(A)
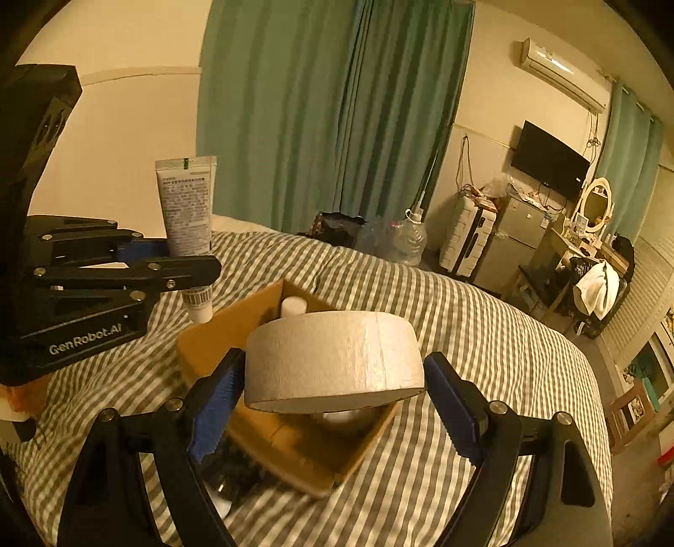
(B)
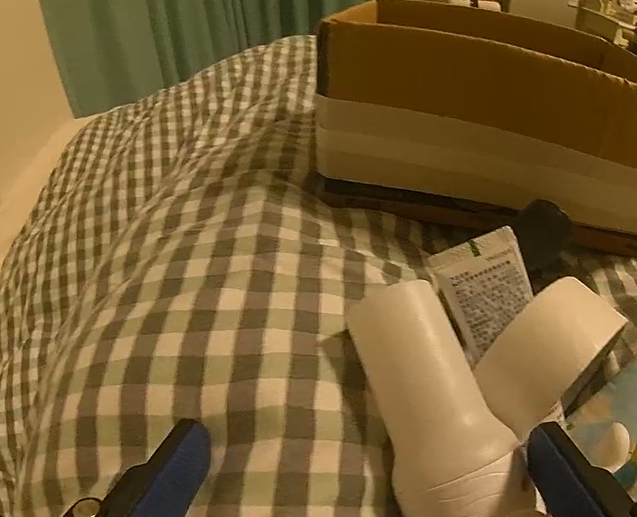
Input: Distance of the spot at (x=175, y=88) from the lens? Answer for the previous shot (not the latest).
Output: 520 millimetres.
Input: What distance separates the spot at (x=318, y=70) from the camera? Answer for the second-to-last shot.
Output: 1287 millimetres.
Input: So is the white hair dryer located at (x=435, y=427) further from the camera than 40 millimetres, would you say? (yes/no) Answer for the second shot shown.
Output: Yes.
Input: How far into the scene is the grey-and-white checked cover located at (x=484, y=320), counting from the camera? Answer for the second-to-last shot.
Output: 452 millimetres.
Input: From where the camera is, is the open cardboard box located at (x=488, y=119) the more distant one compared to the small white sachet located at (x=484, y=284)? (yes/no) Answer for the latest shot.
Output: Yes.
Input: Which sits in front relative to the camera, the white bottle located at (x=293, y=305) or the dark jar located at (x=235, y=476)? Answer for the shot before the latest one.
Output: The dark jar.
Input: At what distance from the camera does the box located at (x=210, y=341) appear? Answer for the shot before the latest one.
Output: 286 millimetres.
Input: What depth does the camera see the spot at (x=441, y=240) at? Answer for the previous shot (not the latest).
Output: 2233 millimetres.
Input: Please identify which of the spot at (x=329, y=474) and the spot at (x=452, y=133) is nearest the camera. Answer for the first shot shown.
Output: The spot at (x=329, y=474).
